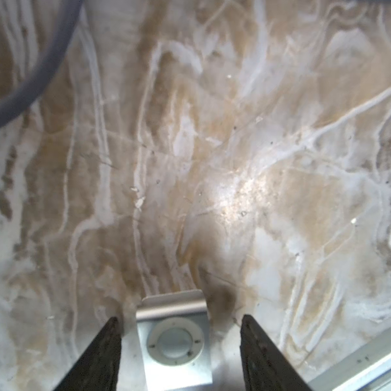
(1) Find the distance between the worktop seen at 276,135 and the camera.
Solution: ~86 mm.
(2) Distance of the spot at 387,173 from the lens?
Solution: ~98 mm.
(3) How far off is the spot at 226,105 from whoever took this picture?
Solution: ~81 mm.
